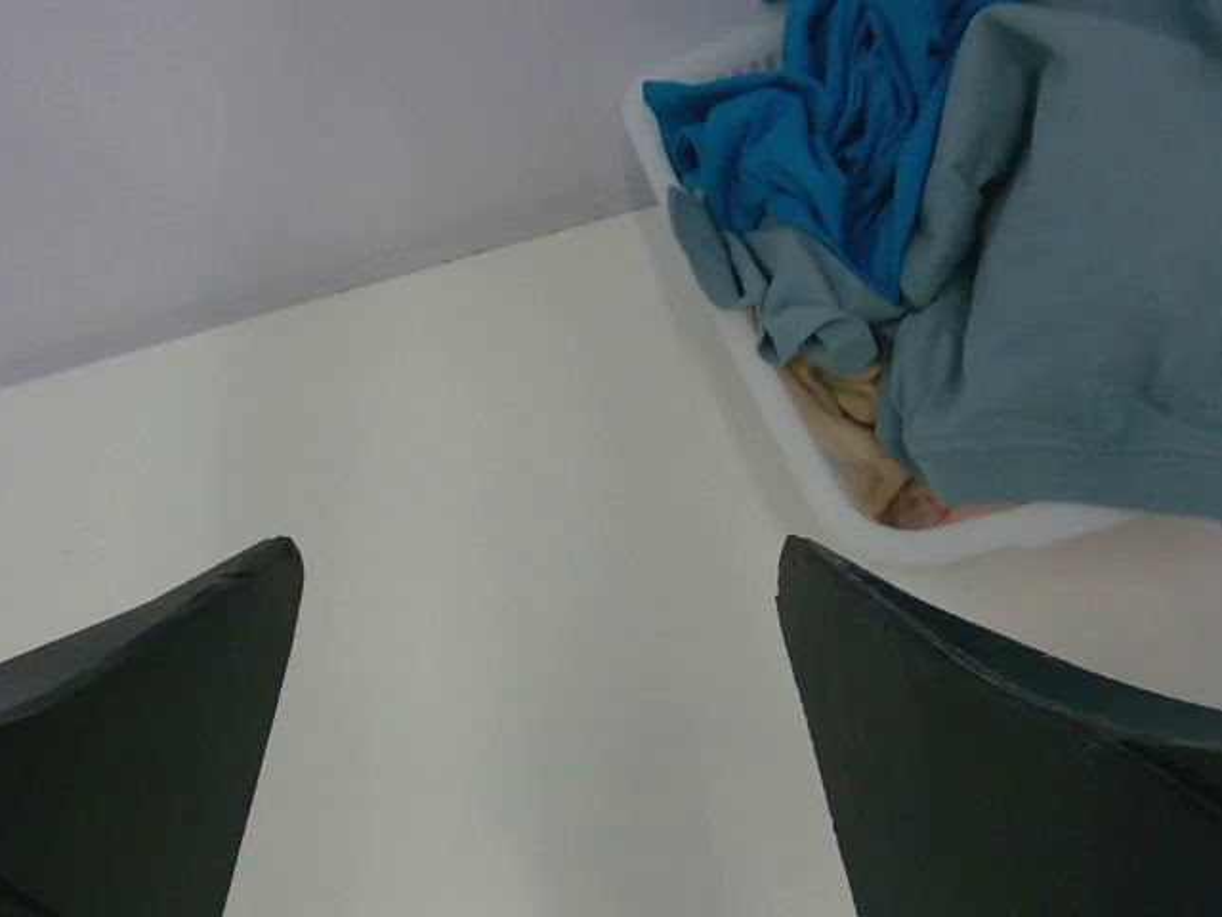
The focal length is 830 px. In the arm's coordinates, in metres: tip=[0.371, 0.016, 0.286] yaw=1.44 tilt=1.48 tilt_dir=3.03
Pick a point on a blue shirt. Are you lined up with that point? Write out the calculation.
Blue shirt: at (808, 115)
Where the gripper would land if lowered vertically: (700, 828)
Offset right in the image: about 0.097 m
Offset up in the image: about 0.287 m
Image right, in the arm's axes = (cos(yaw), sin(yaw)) = (cos(1.44), sin(1.44)) = (0.130, 0.991)
Image up, in the arm's axes = (-sin(yaw), cos(yaw)) = (-0.991, 0.130)
Move = offset right * image right + offset up * image up = 0.097 * (0.130, 0.991) + 0.287 * (-0.991, 0.130) = (-0.272, 0.133) m
New position = tip + move = (0.371, 0.016) + (-0.272, 0.133) = (0.099, 0.149) m
Distance to move = sqrt((-0.272)^2 + 0.133^2) = 0.303 m
Lined up (within 0.02 m)? 0.303 >= 0.02, so no
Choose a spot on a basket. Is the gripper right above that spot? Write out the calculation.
Basket: at (963, 537)
Where the gripper would land if lowered vertically: (700, 828)
Offset right in the image: about 0.116 m
Offset up in the image: about 0.077 m
Image right, in the arm's axes = (cos(yaw), sin(yaw)) = (cos(1.44), sin(1.44)) = (0.130, 0.991)
Image up, in the arm's axes = (-sin(yaw), cos(yaw)) = (-0.991, 0.130)
Move = offset right * image right + offset up * image up = 0.116 * (0.130, 0.991) + 0.077 * (-0.991, 0.130) = (-0.061, 0.125) m
New position = tip + move = (0.371, 0.016) + (-0.061, 0.125) = (0.310, 0.141) m
Distance to move = sqrt((-0.061)^2 + 0.125^2) = 0.139 m
Lined up (within 0.02 m)? 0.139 >= 0.02, so no
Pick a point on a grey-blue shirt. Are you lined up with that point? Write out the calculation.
Grey-blue shirt: at (1112, 249)
Where the gripper would land if lowered vertically: (700, 828)
Offset right in the image: about 0.183 m
Offset up in the image: about 0.161 m
Image right, in the arm's axes = (cos(yaw), sin(yaw)) = (cos(1.44), sin(1.44)) = (0.130, 0.991)
Image up, in the arm's axes = (-sin(yaw), cos(yaw)) = (-0.991, 0.130)
Move = offset right * image right + offset up * image up = 0.183 * (0.130, 0.991) + 0.161 * (-0.991, 0.130) = (-0.136, 0.202) m
New position = tip + move = (0.371, 0.016) + (-0.136, 0.202) = (0.235, 0.218) m
Distance to move = sqrt((-0.136)^2 + 0.202^2) = 0.244 m
Lined up (within 0.02 m)? 0.244 >= 0.02, so no
